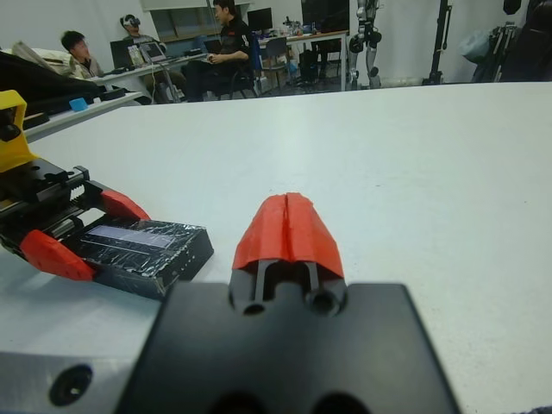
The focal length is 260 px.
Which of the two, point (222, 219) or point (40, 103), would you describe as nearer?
point (222, 219)

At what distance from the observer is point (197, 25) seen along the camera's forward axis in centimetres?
302.6

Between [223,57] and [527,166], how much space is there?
2429mm

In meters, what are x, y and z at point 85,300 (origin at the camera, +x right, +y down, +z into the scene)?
(-0.143, 0.056, 0.184)

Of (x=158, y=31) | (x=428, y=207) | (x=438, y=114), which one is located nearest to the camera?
(x=428, y=207)

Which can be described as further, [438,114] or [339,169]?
[438,114]

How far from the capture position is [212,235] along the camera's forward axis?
0.740 ft

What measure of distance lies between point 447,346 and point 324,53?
10.698 ft

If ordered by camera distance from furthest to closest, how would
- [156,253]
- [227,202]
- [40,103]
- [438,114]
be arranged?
1. [40,103]
2. [438,114]
3. [227,202]
4. [156,253]

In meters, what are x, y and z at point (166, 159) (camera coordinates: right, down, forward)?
(-0.176, -0.095, 0.386)

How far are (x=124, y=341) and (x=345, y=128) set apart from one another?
36.2cm

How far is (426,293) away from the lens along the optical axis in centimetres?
15.0

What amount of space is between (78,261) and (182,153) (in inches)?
10.27

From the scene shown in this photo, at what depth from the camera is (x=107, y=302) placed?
180 millimetres

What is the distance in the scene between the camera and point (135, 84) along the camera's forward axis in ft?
7.480

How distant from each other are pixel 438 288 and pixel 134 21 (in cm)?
351.1

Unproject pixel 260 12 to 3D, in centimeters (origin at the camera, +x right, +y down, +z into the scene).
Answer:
(-26.0, -233.6, 282.8)

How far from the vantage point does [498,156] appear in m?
0.261

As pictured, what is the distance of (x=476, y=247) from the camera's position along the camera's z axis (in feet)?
0.565

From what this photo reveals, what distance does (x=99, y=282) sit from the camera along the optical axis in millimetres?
193

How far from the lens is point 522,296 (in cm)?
14.0

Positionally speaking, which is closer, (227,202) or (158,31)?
(227,202)

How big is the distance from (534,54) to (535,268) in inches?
60.60
